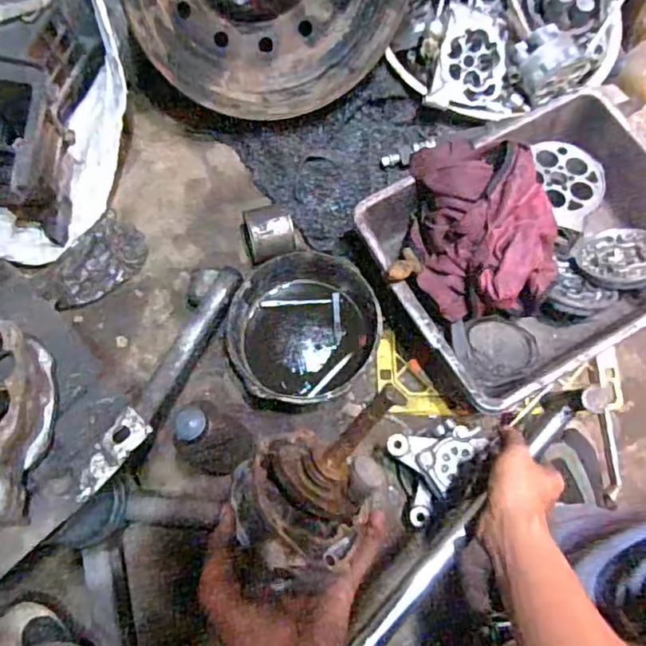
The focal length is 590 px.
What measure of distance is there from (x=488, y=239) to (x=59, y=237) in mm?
589

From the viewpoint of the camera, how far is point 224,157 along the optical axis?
0.872m

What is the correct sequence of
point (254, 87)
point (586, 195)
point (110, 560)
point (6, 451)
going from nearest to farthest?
point (6, 451) < point (110, 560) < point (586, 195) < point (254, 87)

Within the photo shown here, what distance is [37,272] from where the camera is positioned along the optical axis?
80.9cm

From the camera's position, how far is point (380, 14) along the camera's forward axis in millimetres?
811

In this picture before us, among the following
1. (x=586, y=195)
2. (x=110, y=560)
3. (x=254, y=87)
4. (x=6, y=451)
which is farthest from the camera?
(x=254, y=87)

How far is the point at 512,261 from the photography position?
0.697 m

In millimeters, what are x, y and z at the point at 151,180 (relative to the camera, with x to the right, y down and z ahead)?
(-256, -212, 879)

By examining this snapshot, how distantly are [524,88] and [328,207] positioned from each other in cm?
33.5

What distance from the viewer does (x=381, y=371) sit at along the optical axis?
80.2 cm

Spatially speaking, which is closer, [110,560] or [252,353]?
[110,560]

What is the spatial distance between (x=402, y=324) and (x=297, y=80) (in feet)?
1.251

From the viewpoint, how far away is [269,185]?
863mm

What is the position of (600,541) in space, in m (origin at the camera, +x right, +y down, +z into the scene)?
(0.251, 0.197, 0.532)

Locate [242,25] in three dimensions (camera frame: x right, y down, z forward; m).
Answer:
(-0.118, -0.433, 0.859)

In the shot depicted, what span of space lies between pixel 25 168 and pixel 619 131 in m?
0.751

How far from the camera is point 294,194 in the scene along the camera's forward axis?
86.4cm

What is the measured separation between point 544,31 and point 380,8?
24.4cm

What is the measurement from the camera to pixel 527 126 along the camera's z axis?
779mm

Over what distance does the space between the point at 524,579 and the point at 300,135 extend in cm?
67.0

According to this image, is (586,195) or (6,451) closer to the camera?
(6,451)

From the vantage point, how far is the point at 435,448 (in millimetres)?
671

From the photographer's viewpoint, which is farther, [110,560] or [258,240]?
[258,240]
